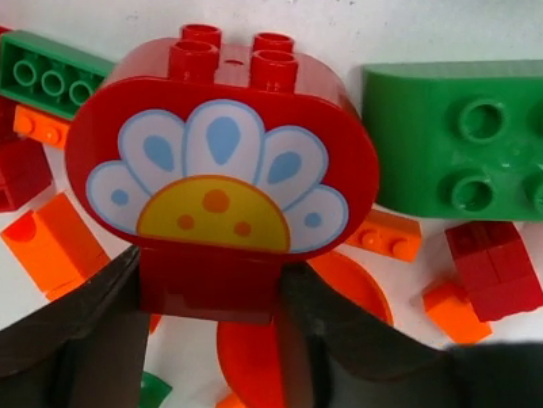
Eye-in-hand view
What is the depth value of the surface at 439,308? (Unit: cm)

14.3 cm

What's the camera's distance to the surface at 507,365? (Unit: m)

0.035 m

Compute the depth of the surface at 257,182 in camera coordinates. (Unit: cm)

10.4 cm

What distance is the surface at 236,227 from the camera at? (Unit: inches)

4.3 in

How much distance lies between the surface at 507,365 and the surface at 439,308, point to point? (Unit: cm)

11.4 cm

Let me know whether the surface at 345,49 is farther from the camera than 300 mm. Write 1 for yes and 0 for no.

0

